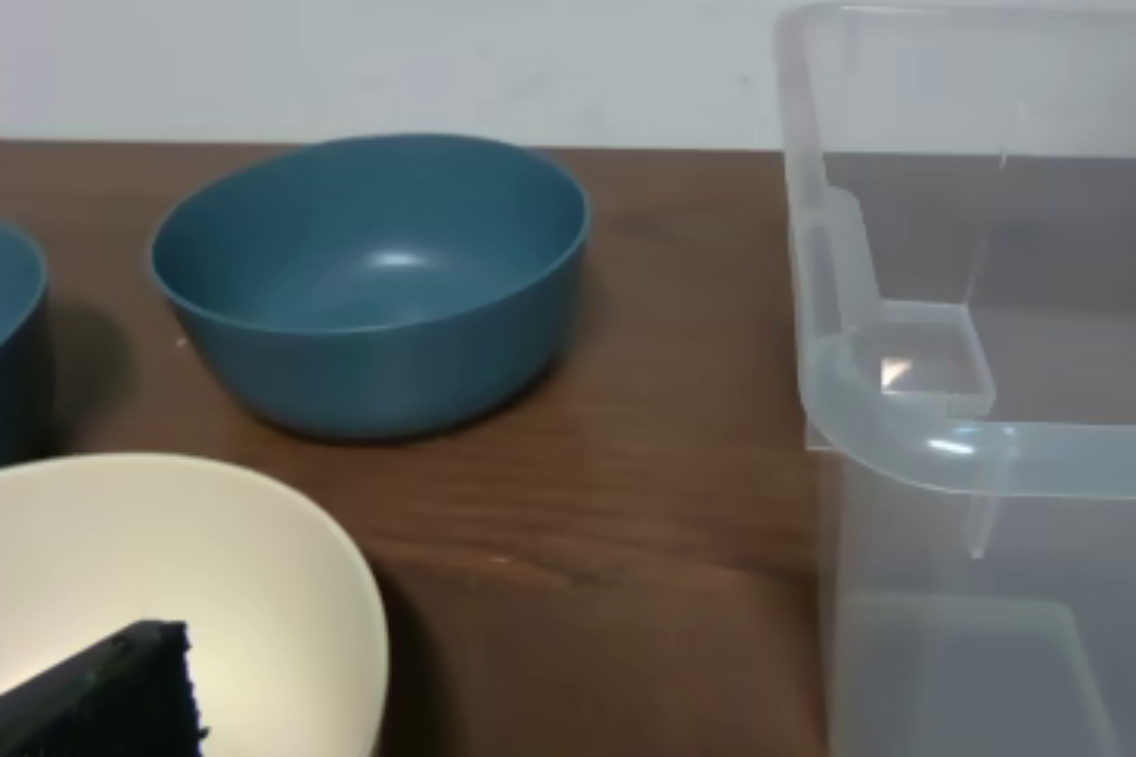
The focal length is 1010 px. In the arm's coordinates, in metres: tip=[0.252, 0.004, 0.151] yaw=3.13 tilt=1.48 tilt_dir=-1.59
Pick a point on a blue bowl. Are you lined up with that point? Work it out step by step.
Blue bowl: at (370, 262)
Going straight down, the gripper lands: below the image
Gap right in the image ~ -0.127 m
Gap up in the image ~ 0.352 m
Image right, in the arm's axes = (cos(yaw), sin(yaw)) = (cos(3.13), sin(3.13)) = (-1.000, 0.012)
Image up, in the arm's axes = (-sin(yaw), cos(yaw)) = (-0.012, -1.000)
Move = gap right * image right + gap up * image up = -0.127 * (-1.000, 0.012) + 0.352 * (-0.012, -1.000) = (0.123, -0.354) m
New position = tip + move = (0.252, 0.004) + (0.123, -0.354) = (0.375, -0.350) m
Length of the move = sqrt(0.123**2 + (-0.354)**2) = 0.375 m
Lined up (within 0.02 m)? 0.375 >= 0.02, so no
